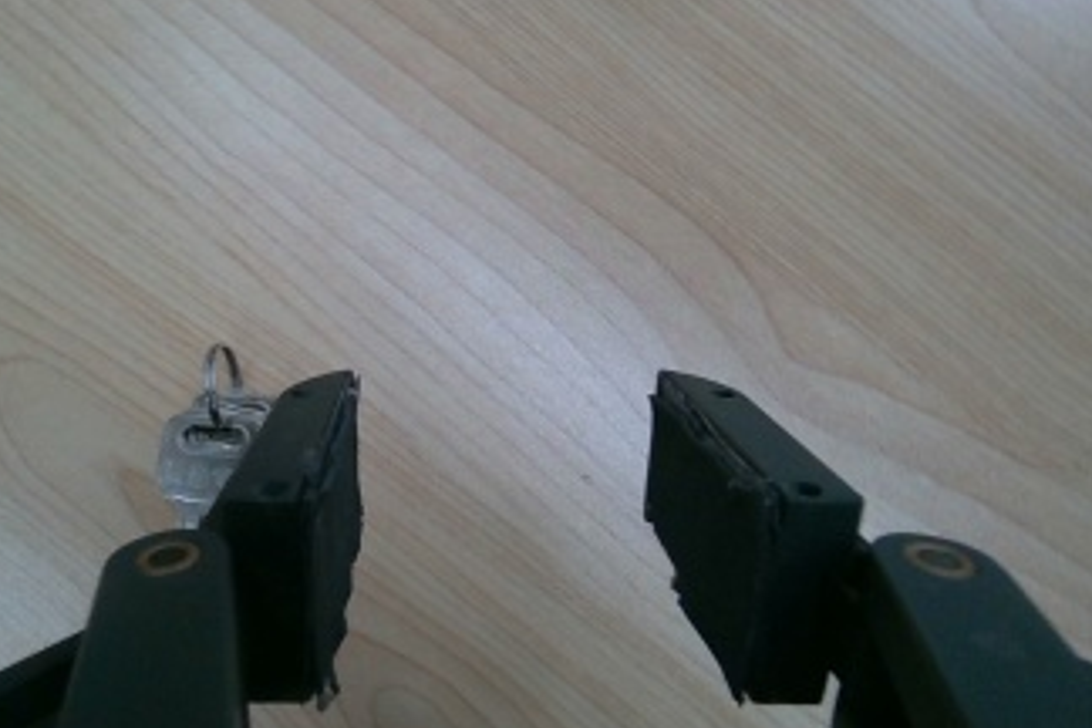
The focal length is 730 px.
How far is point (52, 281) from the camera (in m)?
0.178
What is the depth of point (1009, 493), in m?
0.165
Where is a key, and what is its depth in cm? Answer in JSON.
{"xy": [203, 443], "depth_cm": 16.4}
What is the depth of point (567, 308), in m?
0.175
